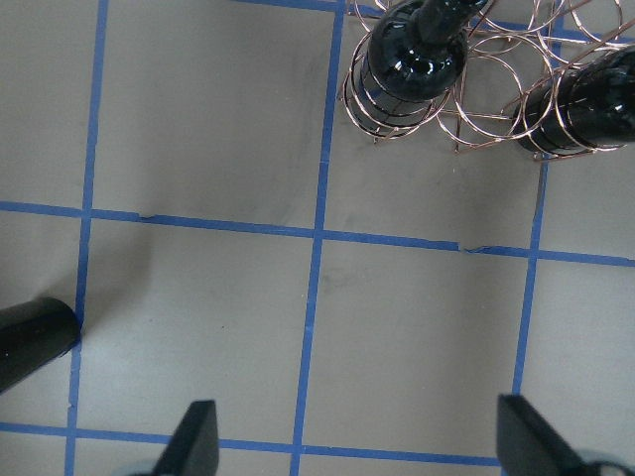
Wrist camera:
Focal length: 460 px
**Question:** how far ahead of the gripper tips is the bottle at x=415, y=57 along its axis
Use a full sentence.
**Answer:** Along the tool axis, the bottle at x=415, y=57 sits beyond the tool tip by 17.3 centimeters.

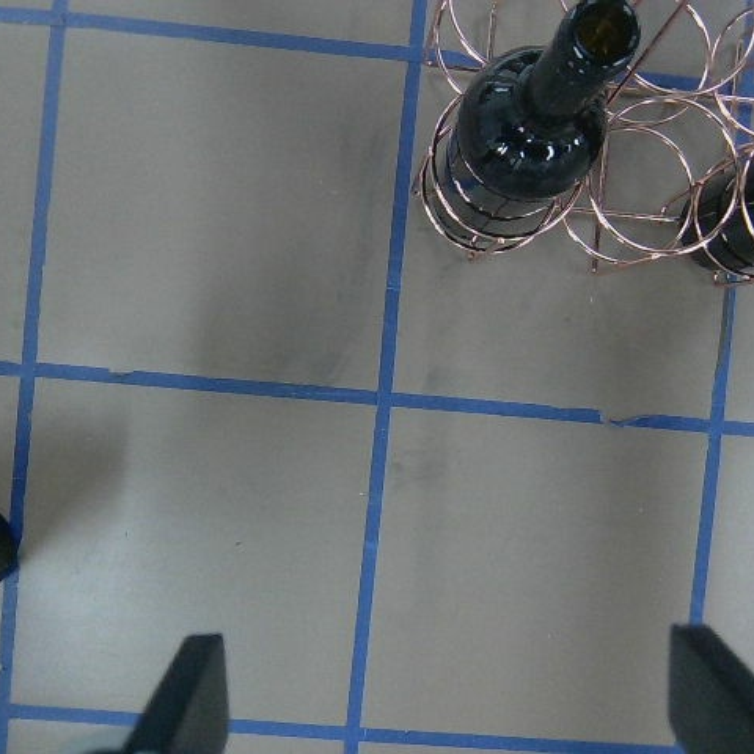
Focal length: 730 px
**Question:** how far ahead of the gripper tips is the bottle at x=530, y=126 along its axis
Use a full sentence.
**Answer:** Along the tool axis, the bottle at x=530, y=126 sits beyond the tool tip by 18.7 centimeters.

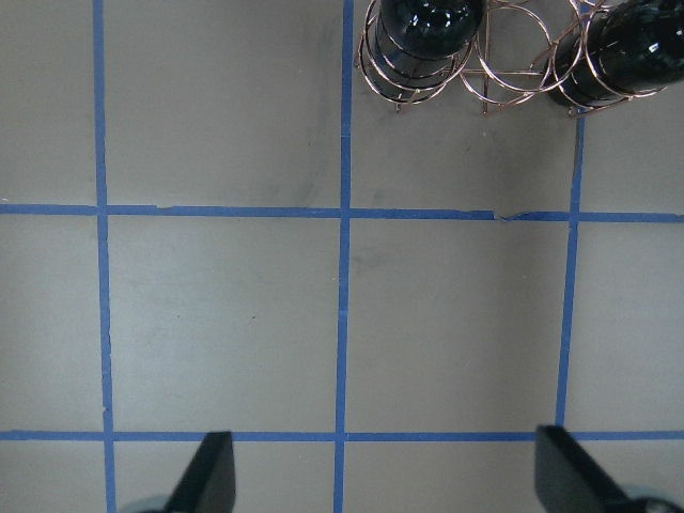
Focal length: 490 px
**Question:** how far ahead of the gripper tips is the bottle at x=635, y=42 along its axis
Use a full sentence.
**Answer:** Along the tool axis, the bottle at x=635, y=42 sits beyond the tool tip by 21.8 centimeters.

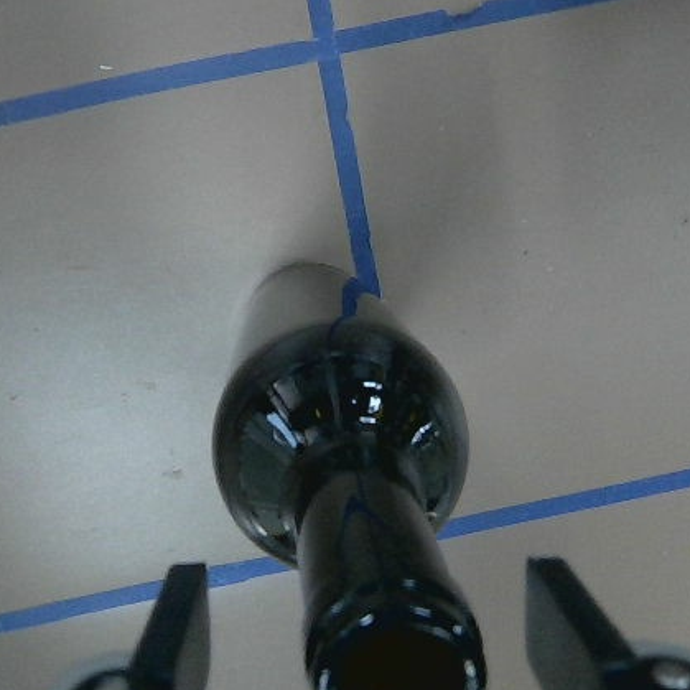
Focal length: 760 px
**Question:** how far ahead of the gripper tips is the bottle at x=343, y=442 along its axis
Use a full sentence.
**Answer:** Along the tool axis, the bottle at x=343, y=442 sits beyond the tool tip by 2.4 centimeters.

